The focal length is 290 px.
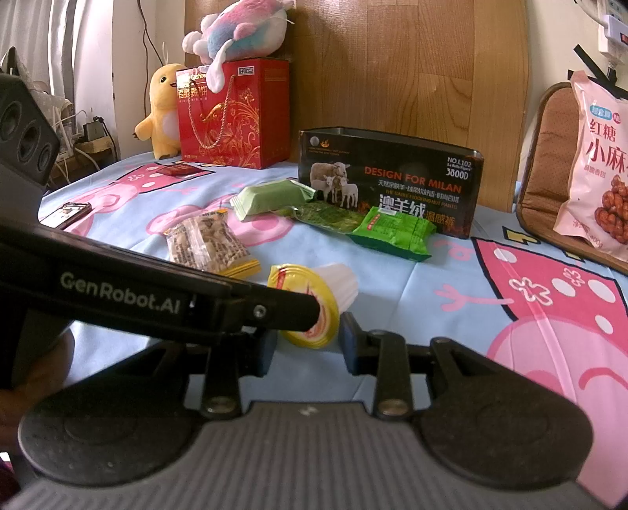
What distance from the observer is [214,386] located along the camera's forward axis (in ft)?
0.203

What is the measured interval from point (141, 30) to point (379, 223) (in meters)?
0.847

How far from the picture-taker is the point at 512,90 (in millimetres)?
301

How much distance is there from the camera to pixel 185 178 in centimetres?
42.5

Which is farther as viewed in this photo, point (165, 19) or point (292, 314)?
point (165, 19)

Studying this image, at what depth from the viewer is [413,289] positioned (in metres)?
0.195

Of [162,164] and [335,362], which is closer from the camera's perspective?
[335,362]

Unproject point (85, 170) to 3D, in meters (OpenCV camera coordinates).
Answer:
(-0.592, -0.219, 0.595)

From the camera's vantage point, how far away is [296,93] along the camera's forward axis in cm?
49.5

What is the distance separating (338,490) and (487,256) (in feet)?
0.850

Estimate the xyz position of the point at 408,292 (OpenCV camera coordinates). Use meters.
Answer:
(0.070, 0.028, 0.193)

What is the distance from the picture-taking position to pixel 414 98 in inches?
15.59

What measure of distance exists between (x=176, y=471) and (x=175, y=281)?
41mm

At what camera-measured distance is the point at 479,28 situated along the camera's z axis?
10.82 inches

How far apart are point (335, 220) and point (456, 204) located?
0.393 feet

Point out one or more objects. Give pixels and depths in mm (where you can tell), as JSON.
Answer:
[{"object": "jelly cup", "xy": [302, 290]}, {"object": "red gift bag", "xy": [232, 114], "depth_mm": 450}, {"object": "phone", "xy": [67, 212], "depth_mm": 304}]

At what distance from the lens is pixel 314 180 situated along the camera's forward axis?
0.320m

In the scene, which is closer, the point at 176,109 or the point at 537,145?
the point at 537,145
